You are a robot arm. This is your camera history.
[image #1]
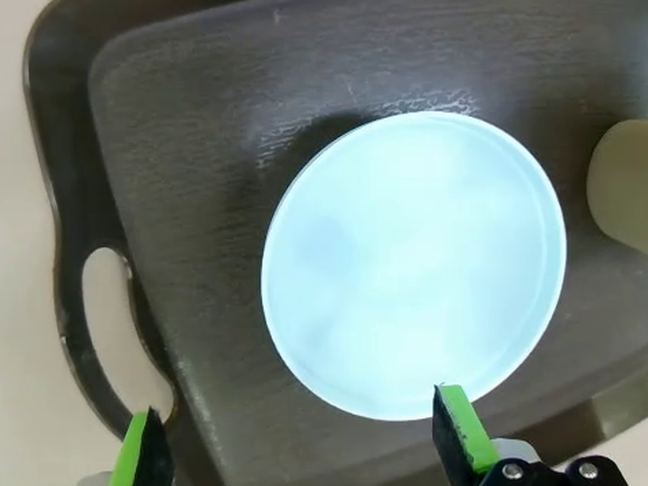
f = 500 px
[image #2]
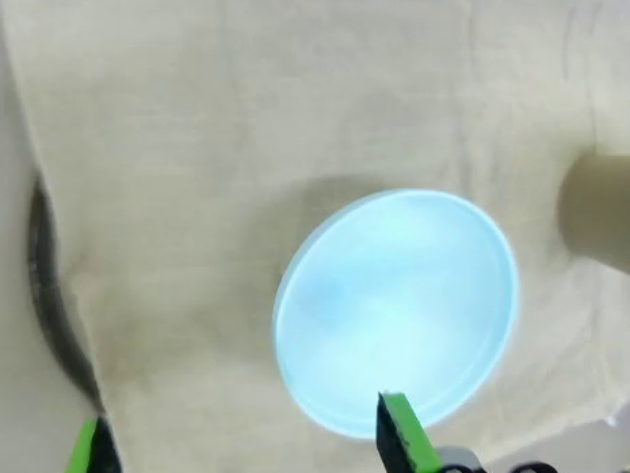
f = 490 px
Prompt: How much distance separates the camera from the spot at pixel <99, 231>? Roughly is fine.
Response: The camera is 20 centimetres from the spot at pixel <99, 231>.

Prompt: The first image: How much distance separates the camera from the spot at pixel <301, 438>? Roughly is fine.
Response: 24 centimetres or so.

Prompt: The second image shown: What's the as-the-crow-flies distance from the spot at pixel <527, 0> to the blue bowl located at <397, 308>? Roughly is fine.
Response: I get 19 centimetres.

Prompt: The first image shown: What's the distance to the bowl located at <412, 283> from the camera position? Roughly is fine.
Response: Approximately 20 centimetres.

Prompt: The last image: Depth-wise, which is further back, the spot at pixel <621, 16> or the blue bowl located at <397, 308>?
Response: The spot at pixel <621, 16> is more distant.

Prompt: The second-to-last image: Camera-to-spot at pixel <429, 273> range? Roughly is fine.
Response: It's 20 centimetres away.

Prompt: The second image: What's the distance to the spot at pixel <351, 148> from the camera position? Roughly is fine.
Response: Its depth is about 23 centimetres.

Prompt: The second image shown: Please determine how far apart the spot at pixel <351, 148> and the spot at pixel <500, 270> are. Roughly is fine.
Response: That's roughly 9 centimetres.

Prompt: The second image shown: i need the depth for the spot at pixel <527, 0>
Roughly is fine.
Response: Approximately 24 centimetres.

